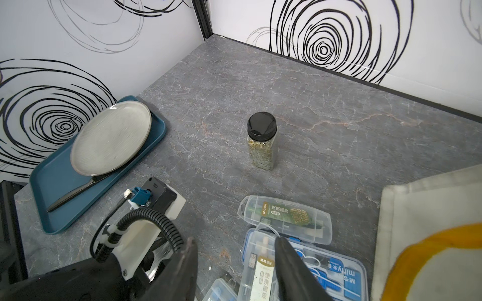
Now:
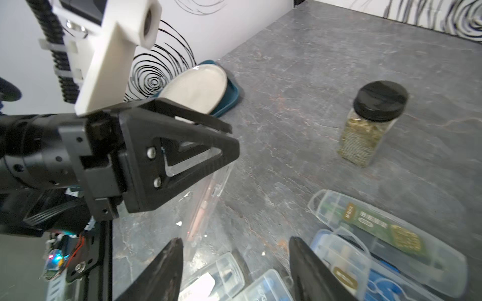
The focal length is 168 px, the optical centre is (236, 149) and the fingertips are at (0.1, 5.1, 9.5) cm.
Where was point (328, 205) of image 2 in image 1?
[251, 207]
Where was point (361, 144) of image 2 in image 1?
[261, 156]
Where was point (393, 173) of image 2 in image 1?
[288, 170]
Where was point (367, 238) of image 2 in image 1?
[279, 224]
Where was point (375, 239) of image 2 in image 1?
[283, 223]
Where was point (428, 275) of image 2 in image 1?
[314, 235]
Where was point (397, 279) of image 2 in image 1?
[299, 246]
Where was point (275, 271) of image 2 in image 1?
[220, 279]
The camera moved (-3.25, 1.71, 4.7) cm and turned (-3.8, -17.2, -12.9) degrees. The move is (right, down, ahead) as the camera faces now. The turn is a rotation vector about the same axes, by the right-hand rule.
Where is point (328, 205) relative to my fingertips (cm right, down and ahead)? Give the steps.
In image 1: (251, 207)
Lens distortion: small
Without the rotation = (251, 207) rotated by (3.8, 17.2, 12.9) degrees = (290, 206)
Disparity in x = 290 - 328 = -38 px
Pixels from centre = 290 - 236 = 54 px
Depth = (focal length * move right - pixels from centre * move ahead) / disparity = (168 * (-3.25) - 54 * 4.7) / (-38) = (-546 - 253.8) / (-38) = -799.8 / (-38) = 21.0 cm
Right of the camera: about 11.5 cm
Down from the camera: about 6.5 cm
From the fingertips = (right, down, depth) - fingertips = (11.5, 6.5, 21.0) - (0.1, 5.1, 9.5) = (11.4, 1.4, 11.5) cm
Between the fingers? no
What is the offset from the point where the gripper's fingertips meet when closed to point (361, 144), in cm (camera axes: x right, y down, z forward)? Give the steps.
In image 1: (261, 156)
Lens distortion: small
Without the rotation = (261, 156) rotated by (3.8, 17.2, 12.9) degrees = (315, 157)
Disparity in x = 315 - 361 = -46 px
Pixels from centre = 315 - 236 = 79 px
Depth = (focal length * move right - pixels from centre * move ahead) / disparity = (168 * (-3.25) - 79 * 4.7) / (-46) = (-546 - 371.3) / (-46) = -917.3 / (-46) = 19.9 cm
Right of the camera = (x - centre x) * depth / focal length = (361 - 236) * 19.9 / 168 = 14.8 cm
Down from the camera = (y - centre y) * depth / focal length = (144 - 149) * 19.9 / 168 = -0.6 cm
From the fingertips = (right, down, depth) - fingertips = (14.8, -0.6, 19.9) - (0.1, 5.1, 9.5) = (14.7, -5.7, 10.4) cm
Between the fingers? no
